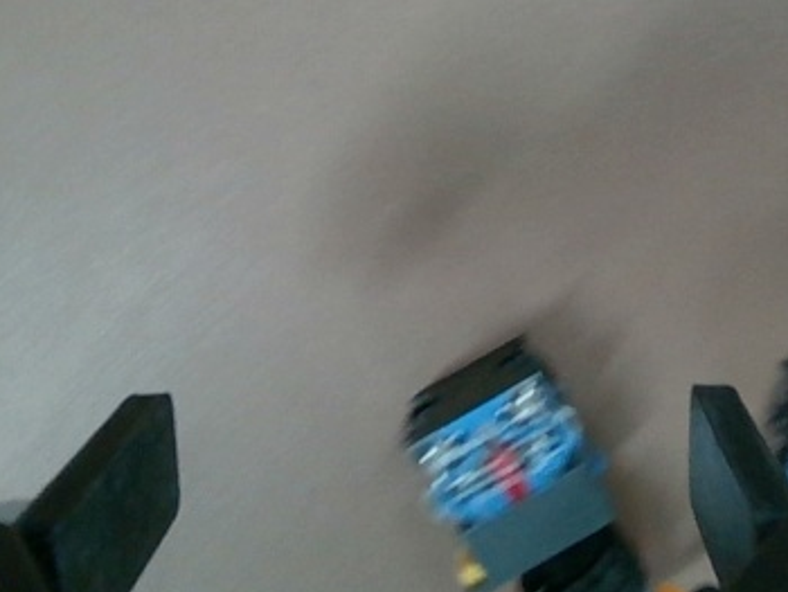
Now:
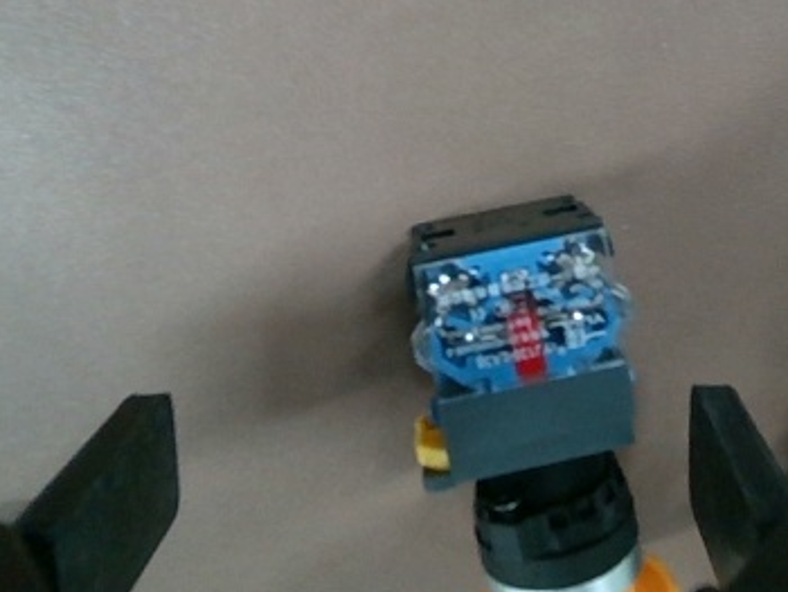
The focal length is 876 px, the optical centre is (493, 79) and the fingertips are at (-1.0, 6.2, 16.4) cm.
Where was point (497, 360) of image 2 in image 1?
[489, 495]
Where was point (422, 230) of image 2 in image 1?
[417, 402]
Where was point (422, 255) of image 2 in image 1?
[417, 430]
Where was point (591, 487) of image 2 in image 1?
[593, 561]
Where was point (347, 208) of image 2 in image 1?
[356, 404]
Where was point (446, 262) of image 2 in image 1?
[432, 435]
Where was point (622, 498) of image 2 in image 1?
[624, 558]
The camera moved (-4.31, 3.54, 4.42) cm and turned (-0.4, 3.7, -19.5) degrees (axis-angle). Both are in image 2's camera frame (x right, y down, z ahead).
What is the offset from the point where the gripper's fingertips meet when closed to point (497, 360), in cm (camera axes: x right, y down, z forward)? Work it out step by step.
In image 1: (489, 495)
Lens distortion: small
Corrected for the turn = (489, 495) rotated by (0.4, -3.7, 19.5) degrees = (295, 456)
Shift in x = 295 − 497 = -202 px
Pixels from centre = 295 − 493 = -198 px
Depth = (focal length × move right − pixels from centre × move ahead) / shift = (876 × (-4.31) − (-198) × 4.42) / (-202) = (-3775.56 − (-875.16)) / (-202) = -2900.4 / (-202) = 14.4 cm
Right of the camera = (x − centre x) × depth / focal length = (497 − 493) × 14.4 / 876 = 0.1 cm
Down from the camera = (y − centre y) × depth / focal length = (360 − 79) × 14.4 / 876 = 4.6 cm
From the fingertips = (right, down, depth) − fingertips = (0.1, 4.6, 14.4) − (-1.0, 6.2, 16.4) = (1.1, -1.6, -2.0) cm
Would closing now pinch that exact spot? maybe
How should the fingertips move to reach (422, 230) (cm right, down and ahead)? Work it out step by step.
In image 1: (417, 402)
Lens distortion: small
Corrected for the turn = (417, 402) rotated by (0.4, -3.7, 19.5) degrees = (257, 345)
Shift in x = 257 − 422 = -165 px
Pixels from centre = 257 − 493 = -236 px
Depth = (focal length × move right − pixels from centre × move ahead) / shift = (876 × (-4.31) − (-236) × 4.42) / (-165) = (-3775.56 − (-1043.12)) / (-165) = -2732.44 / (-165) = 16.6 cm
Right of the camera = (x − centre x) × depth / focal length = (422 − 493) × 16.6 / 876 = -1.3 cm
Down from the camera = (y − centre y) × depth / focal length = (230 − 79) × 16.6 / 876 = 2.9 cm
From the fingertips = (right, down, depth) − fingertips = (-1.3, 2.9, 16.6) − (-1.0, 6.2, 16.4) = (-0.3, -3.3, 0.2) cm
Would closing now pinch that exact spot? no
